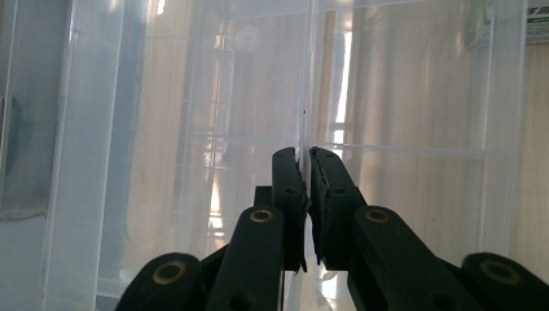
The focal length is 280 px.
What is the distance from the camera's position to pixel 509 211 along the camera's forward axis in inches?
9.21

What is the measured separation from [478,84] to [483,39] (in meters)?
0.039

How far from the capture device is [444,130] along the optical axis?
258mm

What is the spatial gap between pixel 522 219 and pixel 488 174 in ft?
0.137

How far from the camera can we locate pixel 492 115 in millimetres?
242

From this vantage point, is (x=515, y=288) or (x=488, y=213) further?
(x=488, y=213)

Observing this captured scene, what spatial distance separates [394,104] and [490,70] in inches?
3.19

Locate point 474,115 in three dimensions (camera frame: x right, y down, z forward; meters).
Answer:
(0.177, -0.034, 0.247)

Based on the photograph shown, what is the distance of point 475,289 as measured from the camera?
58 millimetres

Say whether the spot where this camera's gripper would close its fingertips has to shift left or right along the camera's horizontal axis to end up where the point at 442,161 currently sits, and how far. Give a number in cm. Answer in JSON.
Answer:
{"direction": "right", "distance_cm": 14.5}

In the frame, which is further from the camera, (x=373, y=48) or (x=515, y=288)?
(x=373, y=48)

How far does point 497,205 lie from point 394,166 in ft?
0.289

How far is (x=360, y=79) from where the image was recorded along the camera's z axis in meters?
0.281

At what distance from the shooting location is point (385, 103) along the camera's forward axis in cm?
27.8

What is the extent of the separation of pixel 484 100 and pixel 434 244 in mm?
135

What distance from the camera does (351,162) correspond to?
0.281 metres

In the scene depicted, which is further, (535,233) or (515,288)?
(535,233)

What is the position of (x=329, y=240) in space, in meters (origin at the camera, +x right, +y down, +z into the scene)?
(0.016, 0.026, 0.084)

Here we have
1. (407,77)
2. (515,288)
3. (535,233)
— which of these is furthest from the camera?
(407,77)

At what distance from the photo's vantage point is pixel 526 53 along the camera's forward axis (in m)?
0.228

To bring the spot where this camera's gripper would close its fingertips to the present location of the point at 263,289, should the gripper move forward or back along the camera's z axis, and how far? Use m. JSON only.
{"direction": "back", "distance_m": 0.060}

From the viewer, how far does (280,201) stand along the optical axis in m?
0.087

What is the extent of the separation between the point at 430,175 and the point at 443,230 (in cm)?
5.0

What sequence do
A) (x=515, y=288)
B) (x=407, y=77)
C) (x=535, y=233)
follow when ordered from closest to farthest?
(x=515, y=288)
(x=535, y=233)
(x=407, y=77)

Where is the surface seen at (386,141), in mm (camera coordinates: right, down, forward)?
(110, -13, 277)

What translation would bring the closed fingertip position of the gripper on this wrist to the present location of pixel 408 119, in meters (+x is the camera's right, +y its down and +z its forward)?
(0.120, -0.041, 0.158)

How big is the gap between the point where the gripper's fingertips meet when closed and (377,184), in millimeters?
187
